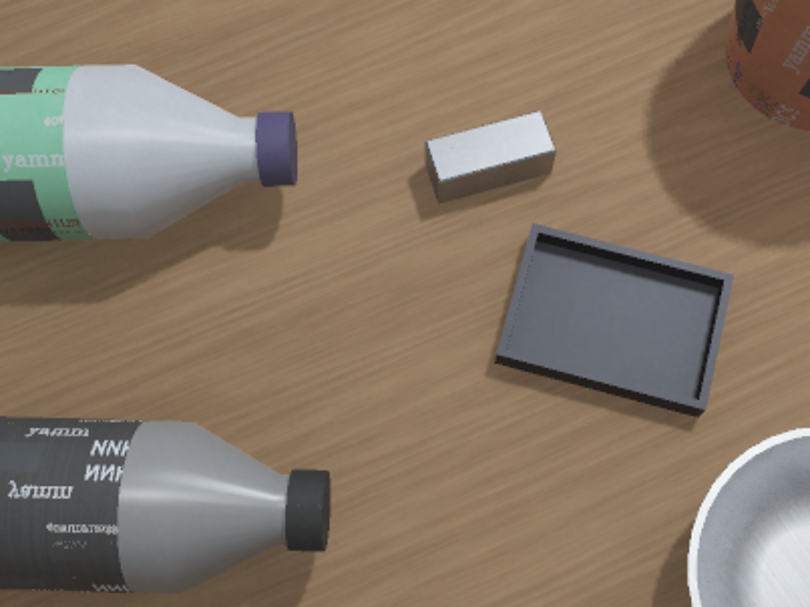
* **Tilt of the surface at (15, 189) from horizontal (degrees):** 50
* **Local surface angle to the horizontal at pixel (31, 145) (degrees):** 23
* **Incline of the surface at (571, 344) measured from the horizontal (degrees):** 0
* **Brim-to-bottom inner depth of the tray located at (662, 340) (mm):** 9
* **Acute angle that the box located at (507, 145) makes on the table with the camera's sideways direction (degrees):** 16
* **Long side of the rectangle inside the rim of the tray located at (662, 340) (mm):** 80
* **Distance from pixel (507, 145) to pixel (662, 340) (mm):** 105
